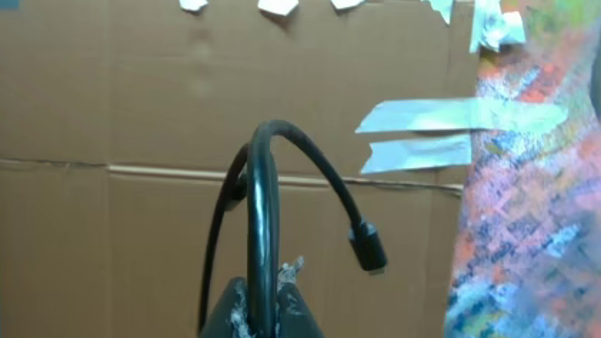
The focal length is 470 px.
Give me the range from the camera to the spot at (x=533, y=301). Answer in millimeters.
Estimated at 864mm.
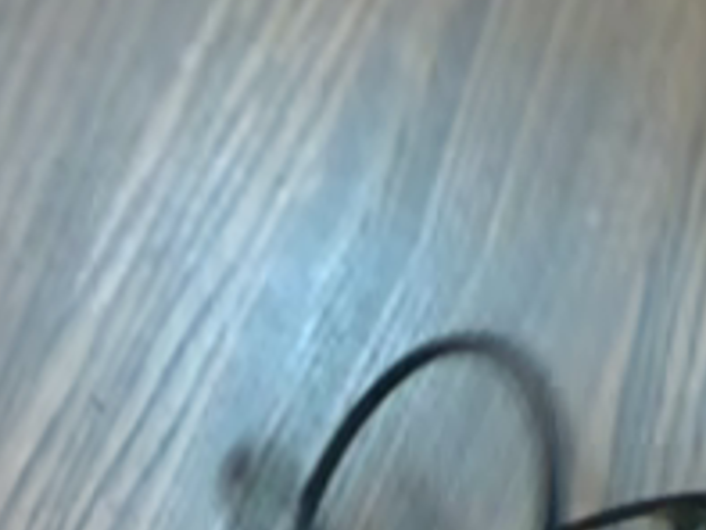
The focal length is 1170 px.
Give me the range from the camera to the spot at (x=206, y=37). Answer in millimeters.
Estimated at 401mm.
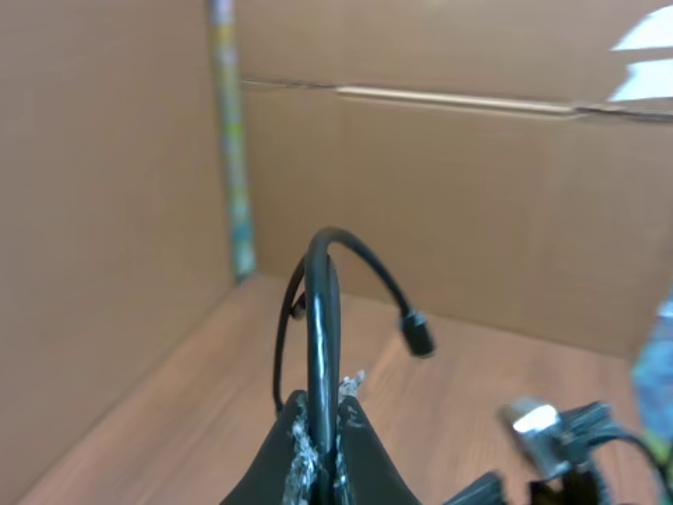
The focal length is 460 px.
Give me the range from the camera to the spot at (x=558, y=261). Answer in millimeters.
Estimated at 812mm.
